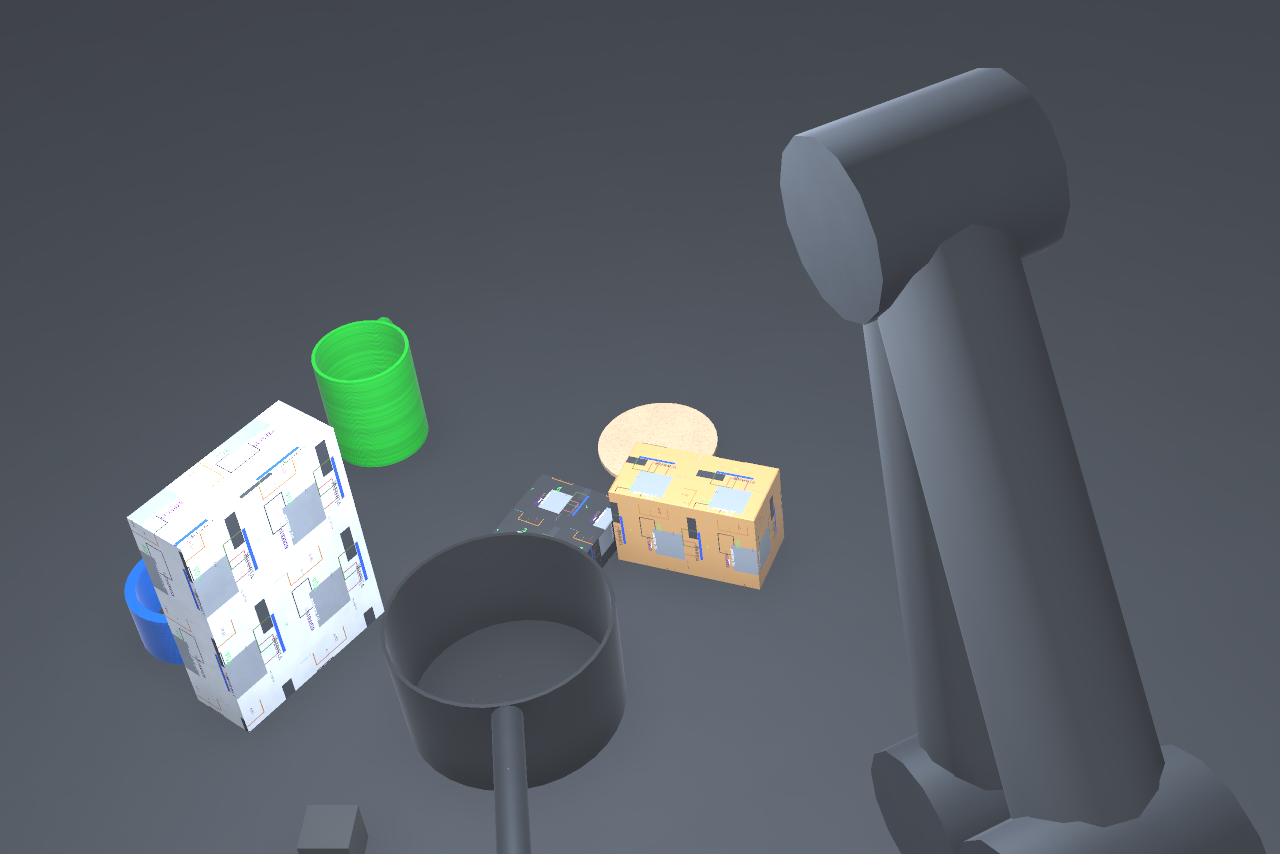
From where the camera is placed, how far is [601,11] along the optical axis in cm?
218.8

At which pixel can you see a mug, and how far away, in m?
(377,403), 1.587 m

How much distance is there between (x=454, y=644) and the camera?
1461 mm

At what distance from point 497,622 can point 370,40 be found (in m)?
0.960

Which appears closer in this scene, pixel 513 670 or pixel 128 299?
pixel 513 670

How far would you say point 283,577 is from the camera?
1.387 m

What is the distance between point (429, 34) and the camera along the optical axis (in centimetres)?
218.9

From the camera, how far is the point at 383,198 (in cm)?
194.3

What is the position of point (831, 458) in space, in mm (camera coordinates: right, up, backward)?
(160, -26, -1581)

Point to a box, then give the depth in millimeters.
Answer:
[697,514], 1445 millimeters

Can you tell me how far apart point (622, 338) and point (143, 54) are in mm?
832

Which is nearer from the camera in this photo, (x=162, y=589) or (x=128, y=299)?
(x=162, y=589)

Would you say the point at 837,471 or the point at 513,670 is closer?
the point at 513,670

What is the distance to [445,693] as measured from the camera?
4.673ft

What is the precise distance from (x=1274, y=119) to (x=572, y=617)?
927 millimetres

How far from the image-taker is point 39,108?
215.3 centimetres

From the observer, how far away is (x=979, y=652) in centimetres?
82.8

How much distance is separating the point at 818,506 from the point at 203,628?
0.501 metres

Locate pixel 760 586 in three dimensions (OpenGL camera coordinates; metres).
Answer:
(0.094, -0.124, -1.475)
